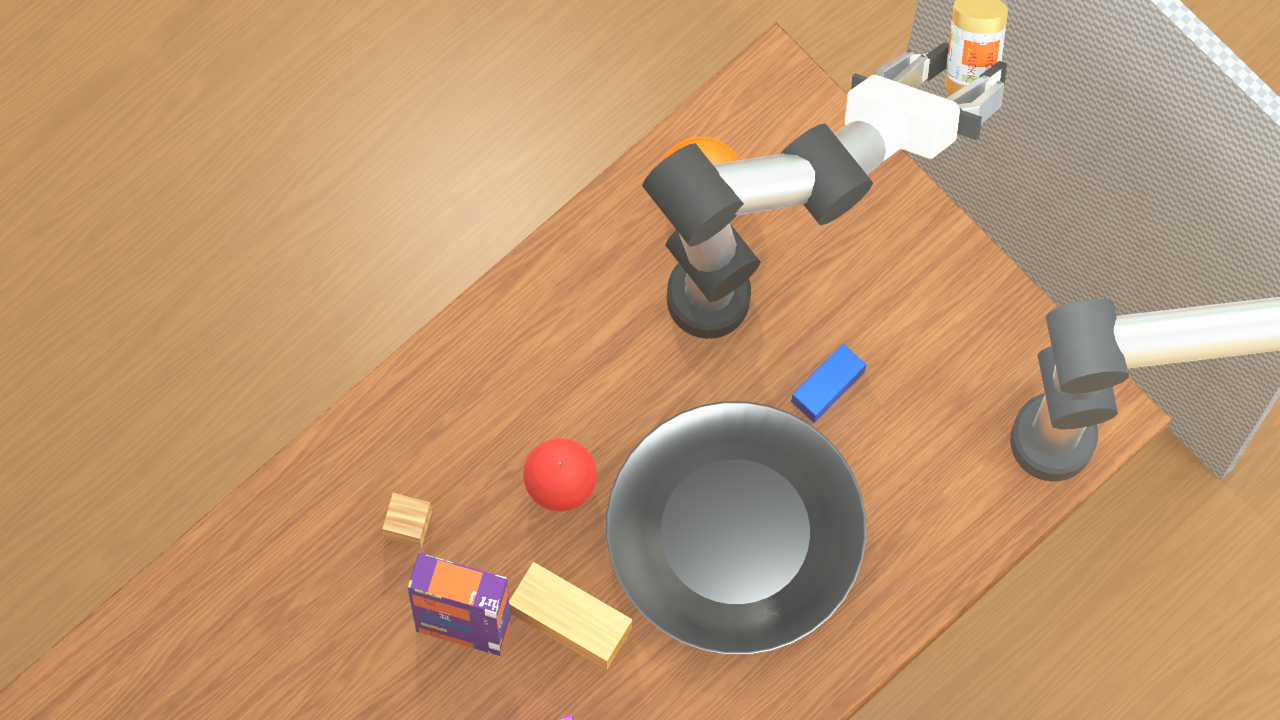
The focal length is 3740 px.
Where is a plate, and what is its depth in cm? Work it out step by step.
Pixel: (736, 527)
Edge pixels: (606, 527), (865, 527)
Size in pixels = 865 − 606 = 259 px
Actual size ≈ 23.9 cm
Distance = focal length × actual size / size in pixels = 3740 × 23.9 / 259 = 345.1 cm
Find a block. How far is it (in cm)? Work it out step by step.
Pixel: (828, 383)
Edge pixels: (801, 410), (856, 355)
Size in pixels = √((856 − 801)² + (410 − 355)²) = 78 px
Actual size ≈ 7.4 cm
Distance = focal length × actual size / size in pixels = 3740 × 7.4 / 78 = 354.8 cm
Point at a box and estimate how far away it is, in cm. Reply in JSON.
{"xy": [459, 604], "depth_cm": 326.8}
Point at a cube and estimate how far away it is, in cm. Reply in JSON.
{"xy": [407, 520], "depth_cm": 342.8}
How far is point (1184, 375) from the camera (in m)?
4.177
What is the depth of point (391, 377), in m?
3.504
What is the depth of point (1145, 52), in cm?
361.3
